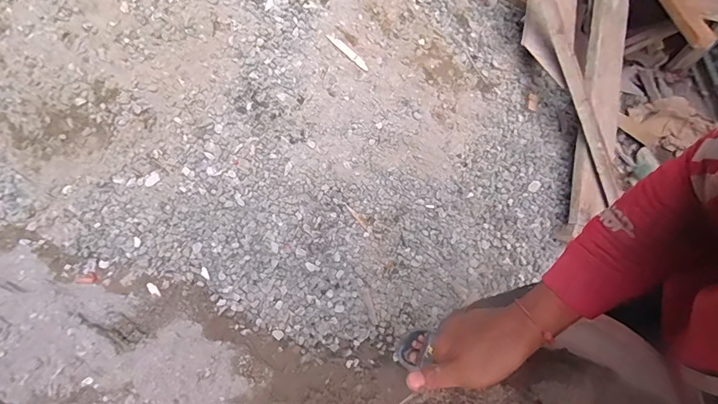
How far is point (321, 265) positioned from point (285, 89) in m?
0.51

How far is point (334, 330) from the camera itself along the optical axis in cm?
106.7

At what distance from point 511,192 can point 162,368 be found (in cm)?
108.5

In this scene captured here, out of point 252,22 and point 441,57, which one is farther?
point 441,57

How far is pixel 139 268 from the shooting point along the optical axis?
38.58 inches

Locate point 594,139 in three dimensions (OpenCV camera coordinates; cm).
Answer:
(69.9, -18.5, 115.0)

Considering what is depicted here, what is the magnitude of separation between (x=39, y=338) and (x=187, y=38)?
77.6 cm

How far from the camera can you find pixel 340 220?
1.11m

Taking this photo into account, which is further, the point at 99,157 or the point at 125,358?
the point at 99,157

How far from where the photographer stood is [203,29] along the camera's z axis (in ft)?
3.38

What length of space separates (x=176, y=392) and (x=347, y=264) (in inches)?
19.93

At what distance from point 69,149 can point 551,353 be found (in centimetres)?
113.5

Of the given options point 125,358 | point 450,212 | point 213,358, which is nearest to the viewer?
point 125,358

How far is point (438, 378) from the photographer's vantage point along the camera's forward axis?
1.237 ft

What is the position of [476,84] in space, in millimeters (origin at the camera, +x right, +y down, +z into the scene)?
(372, -372, 1227)

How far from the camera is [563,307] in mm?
352

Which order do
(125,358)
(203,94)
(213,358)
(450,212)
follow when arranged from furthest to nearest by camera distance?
(450,212)
(203,94)
(213,358)
(125,358)

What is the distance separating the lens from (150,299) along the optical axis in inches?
37.99

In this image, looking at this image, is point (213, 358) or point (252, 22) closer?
point (213, 358)

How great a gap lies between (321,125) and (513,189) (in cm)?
64.8

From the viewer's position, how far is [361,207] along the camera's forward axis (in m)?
1.12

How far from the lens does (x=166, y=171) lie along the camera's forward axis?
102.0 centimetres

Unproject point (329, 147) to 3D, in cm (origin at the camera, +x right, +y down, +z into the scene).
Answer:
(-8.4, -15.7, 110.9)
